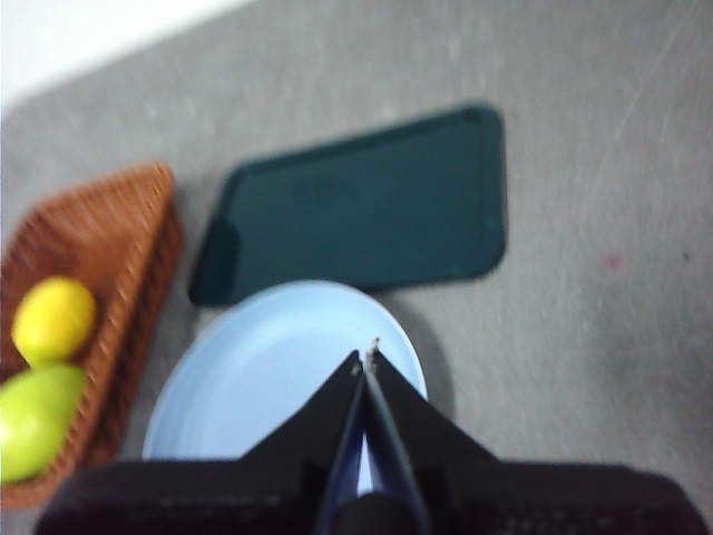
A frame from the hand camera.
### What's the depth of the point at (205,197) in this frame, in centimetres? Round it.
About 50 cm from the camera.

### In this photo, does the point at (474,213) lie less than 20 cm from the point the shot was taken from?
no

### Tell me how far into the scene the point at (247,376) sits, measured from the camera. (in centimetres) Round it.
The camera is 37 cm from the point at (247,376).

